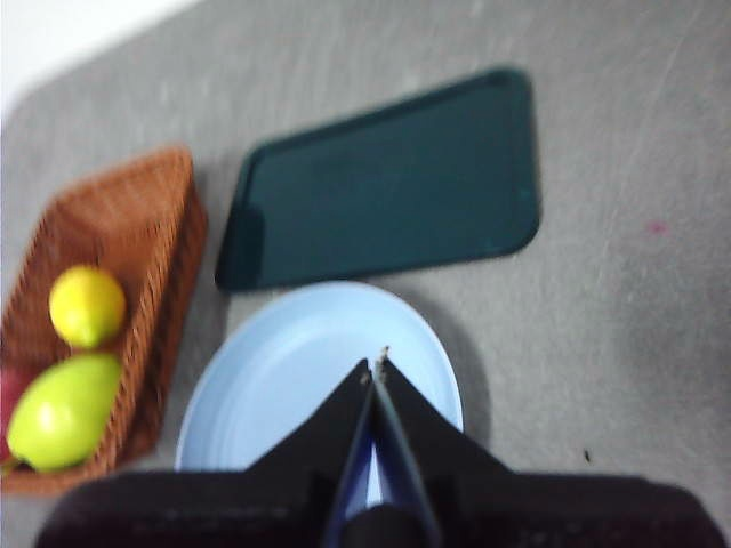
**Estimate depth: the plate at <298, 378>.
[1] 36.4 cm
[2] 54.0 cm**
[1] 36.4 cm

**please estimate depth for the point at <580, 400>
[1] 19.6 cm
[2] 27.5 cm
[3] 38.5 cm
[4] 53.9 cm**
[2] 27.5 cm

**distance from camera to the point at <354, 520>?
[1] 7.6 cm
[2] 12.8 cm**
[1] 7.6 cm

